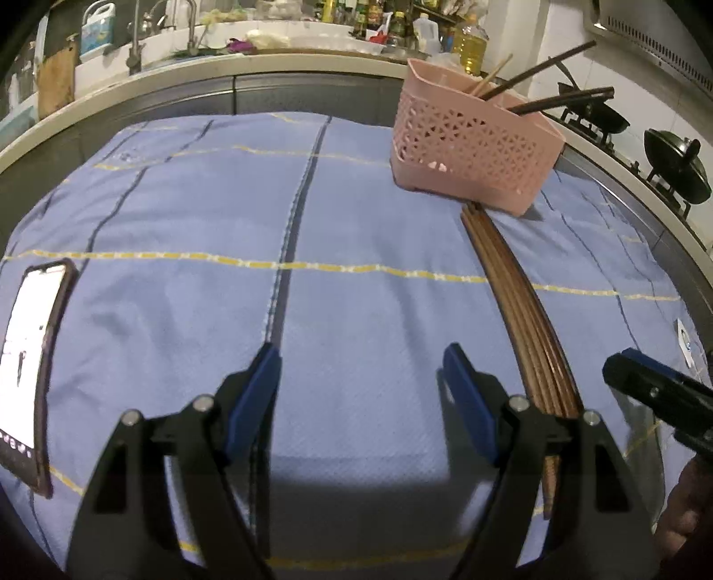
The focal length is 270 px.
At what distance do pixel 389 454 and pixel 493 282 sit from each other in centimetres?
13.3

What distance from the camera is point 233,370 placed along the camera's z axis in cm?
10.9

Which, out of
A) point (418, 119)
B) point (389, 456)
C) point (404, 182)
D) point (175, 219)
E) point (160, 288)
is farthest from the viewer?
point (404, 182)

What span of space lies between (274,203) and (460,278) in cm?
14.2

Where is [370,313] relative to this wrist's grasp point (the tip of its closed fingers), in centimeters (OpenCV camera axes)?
(0.5, -1.8, 1.4)

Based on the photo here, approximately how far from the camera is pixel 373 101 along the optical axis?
60.2cm

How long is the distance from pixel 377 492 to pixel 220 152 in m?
0.307

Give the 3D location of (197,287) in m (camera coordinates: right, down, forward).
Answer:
(-0.090, 0.003, 0.133)

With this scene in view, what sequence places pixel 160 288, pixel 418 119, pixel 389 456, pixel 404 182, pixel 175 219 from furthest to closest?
pixel 404 182, pixel 418 119, pixel 175 219, pixel 160 288, pixel 389 456

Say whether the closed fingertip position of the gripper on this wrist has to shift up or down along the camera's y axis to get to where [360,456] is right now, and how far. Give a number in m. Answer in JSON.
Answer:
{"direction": "down", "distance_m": 0.037}

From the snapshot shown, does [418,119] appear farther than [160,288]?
Yes

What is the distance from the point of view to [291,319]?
5.24 inches

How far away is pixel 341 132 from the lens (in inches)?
12.83

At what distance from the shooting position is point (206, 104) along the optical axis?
41.8cm

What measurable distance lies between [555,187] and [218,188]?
20.16 inches

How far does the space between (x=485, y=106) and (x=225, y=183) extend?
0.224 metres

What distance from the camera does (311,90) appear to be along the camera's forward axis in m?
0.511

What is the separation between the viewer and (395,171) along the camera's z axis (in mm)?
241

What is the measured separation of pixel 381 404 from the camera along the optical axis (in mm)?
114

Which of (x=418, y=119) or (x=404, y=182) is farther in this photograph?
(x=404, y=182)

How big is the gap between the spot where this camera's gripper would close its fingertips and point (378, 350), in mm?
9

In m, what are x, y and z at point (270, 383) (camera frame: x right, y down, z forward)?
(-0.036, 0.040, 0.101)

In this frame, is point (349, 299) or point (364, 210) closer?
point (349, 299)

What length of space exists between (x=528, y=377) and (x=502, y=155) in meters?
0.190

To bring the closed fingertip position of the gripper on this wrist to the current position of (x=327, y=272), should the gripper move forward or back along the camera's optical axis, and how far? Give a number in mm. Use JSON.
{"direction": "forward", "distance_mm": 27}

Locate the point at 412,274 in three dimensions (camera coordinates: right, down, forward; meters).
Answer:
(0.032, -0.005, 0.170)

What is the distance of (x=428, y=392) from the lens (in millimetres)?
121
